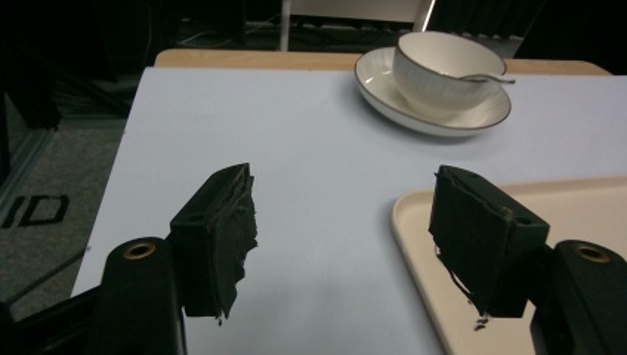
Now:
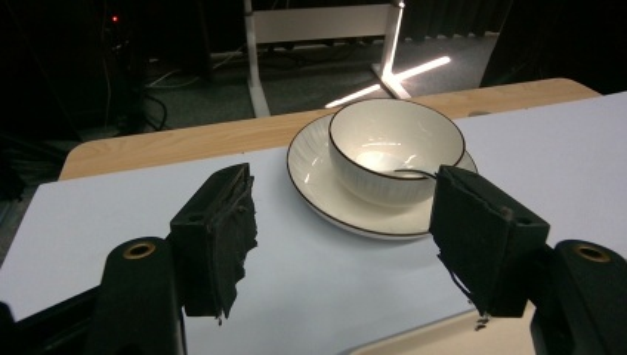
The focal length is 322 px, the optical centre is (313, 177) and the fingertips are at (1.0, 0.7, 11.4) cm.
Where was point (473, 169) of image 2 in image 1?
[506, 109]
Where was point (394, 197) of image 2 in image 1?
[446, 99]
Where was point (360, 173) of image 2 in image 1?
[423, 74]
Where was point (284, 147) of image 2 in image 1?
[344, 71]
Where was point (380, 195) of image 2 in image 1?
[434, 97]
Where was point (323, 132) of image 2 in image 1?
[379, 61]
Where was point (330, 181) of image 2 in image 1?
[386, 94]
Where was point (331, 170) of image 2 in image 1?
[390, 84]
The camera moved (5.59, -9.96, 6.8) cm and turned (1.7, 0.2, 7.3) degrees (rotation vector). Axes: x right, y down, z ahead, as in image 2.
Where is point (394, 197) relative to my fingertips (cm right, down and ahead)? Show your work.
Match in image 1: (446, 99)
Lens distortion: small
With the camera's turn undone = (446, 99) rotated by (-1.7, -0.2, -7.3) degrees = (433, 93)
Disparity in y = 93 - 197 = -104 px
Pixels from centre = 93 - 177 = -84 px
Depth = (focal length * move down - pixels from centre * move ahead) / disparity = (322 * (-9.96) - (-84) * 6.8) / (-104) = (-3207.12 - (-571.2)) / (-104) = -2635.92 / (-104) = 25.3 cm
Right of the camera = (x - centre x) * depth / focal length = (394 - 313) * 25.3 / 322 = 6.4 cm
Down from the camera = (y - centre y) * depth / focal length = (197 - 177) * 25.3 / 322 = 1.6 cm
Offset = (right, down, depth) - fingertips = (6.4, 1.6, 25.3) - (1.0, 0.7, 11.4) = (5.4, 0.9, 13.9) cm
Between the fingers? no
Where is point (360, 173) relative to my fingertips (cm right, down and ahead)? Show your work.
Match in image 1: (423, 74)
Lens distortion: small
With the camera's turn undone = (423, 74) rotated by (-1.7, -0.2, -7.3) degrees = (407, 72)
Disparity in y = 72 - 173 = -101 px
Pixels from centre = 72 - 177 = -105 px
Depth = (focal length * move down - pixels from centre * move ahead) / disparity = (322 * (-9.96) - (-105) * 6.8) / (-101) = (-3207.12 - (-714)) / (-101) = -2493.12 / (-101) = 24.7 cm
Right of the camera = (x - centre x) * depth / focal length = (360 - 313) * 24.7 / 322 = 3.6 cm
Down from the camera = (y - centre y) * depth / focal length = (173 - 177) * 24.7 / 322 = -0.3 cm
Offset = (right, down, depth) - fingertips = (3.6, -0.3, 24.7) - (1.0, 0.7, 11.4) = (2.6, -1.0, 13.3) cm
Between the fingers? no
